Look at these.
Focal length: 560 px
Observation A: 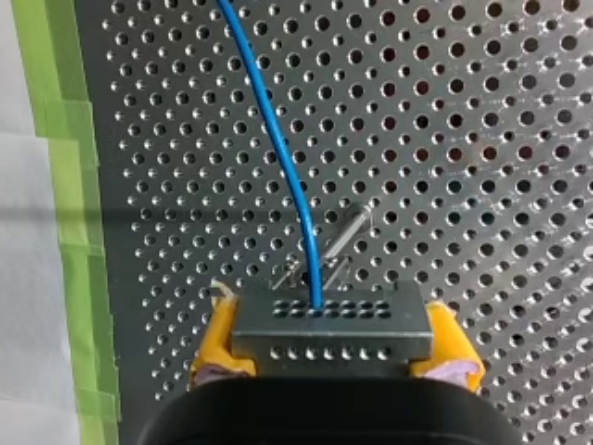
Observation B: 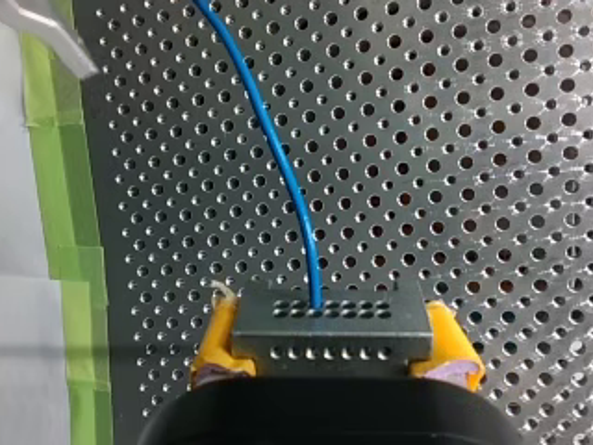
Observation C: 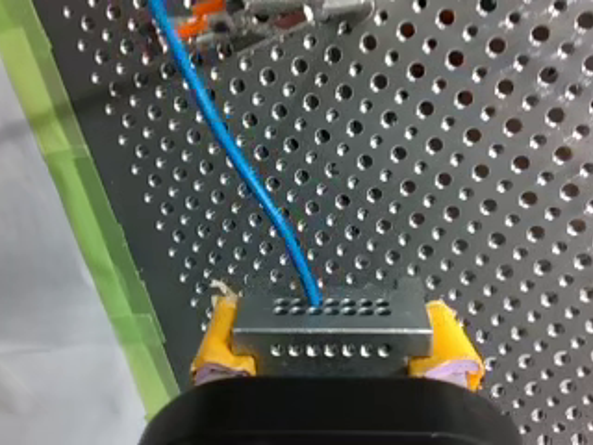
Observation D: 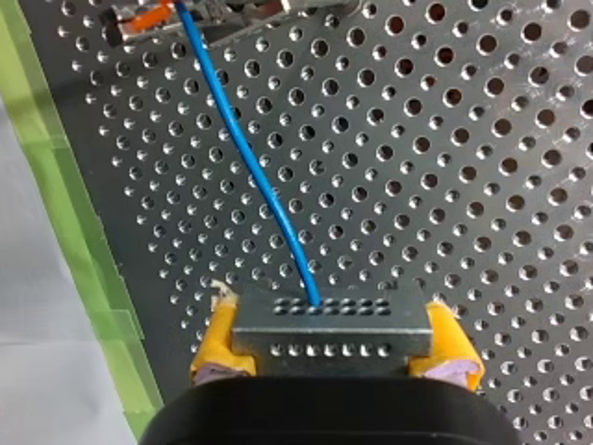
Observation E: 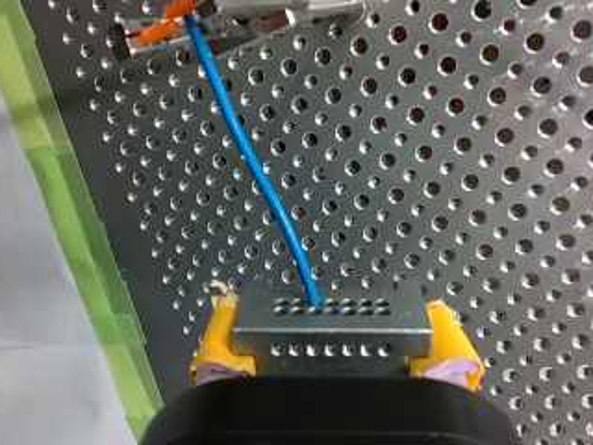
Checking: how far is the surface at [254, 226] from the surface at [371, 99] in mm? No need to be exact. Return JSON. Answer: {"result_mm": 108}
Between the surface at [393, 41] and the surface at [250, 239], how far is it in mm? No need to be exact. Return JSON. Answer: {"result_mm": 145}
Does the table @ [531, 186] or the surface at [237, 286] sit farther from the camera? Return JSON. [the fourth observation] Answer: {"result": "surface at [237, 286]"}
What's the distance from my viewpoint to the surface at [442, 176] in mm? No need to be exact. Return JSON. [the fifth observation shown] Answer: {"result_mm": 292}
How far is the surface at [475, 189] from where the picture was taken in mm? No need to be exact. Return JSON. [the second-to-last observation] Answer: {"result_mm": 289}
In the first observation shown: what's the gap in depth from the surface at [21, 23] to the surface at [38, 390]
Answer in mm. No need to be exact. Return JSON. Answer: {"result_mm": 89}
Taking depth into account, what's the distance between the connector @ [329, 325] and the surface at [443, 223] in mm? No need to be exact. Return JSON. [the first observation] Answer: {"result_mm": 255}
